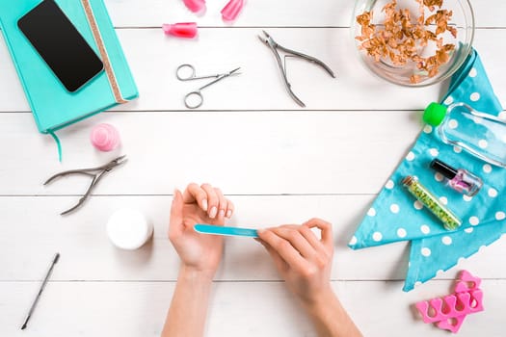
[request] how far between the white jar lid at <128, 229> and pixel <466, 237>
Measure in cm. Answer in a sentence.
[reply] Measured point to point, the white jar lid at <128, 229> and pixel <466, 237> are 48.5 centimetres apart.
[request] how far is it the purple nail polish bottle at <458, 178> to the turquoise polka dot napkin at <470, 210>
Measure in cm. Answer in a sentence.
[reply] A string stretched from the purple nail polish bottle at <458, 178> to the turquoise polka dot napkin at <470, 210> would measure 5.1 centimetres.
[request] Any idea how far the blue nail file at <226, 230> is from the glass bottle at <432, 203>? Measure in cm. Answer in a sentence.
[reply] A string stretched from the blue nail file at <226, 230> to the glass bottle at <432, 203> would measure 30.2 centimetres.
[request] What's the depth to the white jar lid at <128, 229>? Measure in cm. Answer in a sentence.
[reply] The camera depth at the white jar lid at <128, 229> is 97.2 centimetres.
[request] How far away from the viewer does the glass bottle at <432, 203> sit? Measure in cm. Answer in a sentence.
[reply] The glass bottle at <432, 203> is at a depth of 97.6 centimetres.
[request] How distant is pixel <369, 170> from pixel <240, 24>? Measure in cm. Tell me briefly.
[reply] distance from pixel <240, 24> to pixel <369, 170> is roughly 28.7 centimetres
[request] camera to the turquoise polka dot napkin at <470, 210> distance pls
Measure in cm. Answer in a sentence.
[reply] The range from the camera to the turquoise polka dot napkin at <470, 210> is 99.0 centimetres.
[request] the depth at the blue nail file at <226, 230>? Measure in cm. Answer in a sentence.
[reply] The z-distance from the camera to the blue nail file at <226, 230> is 90.0 centimetres.
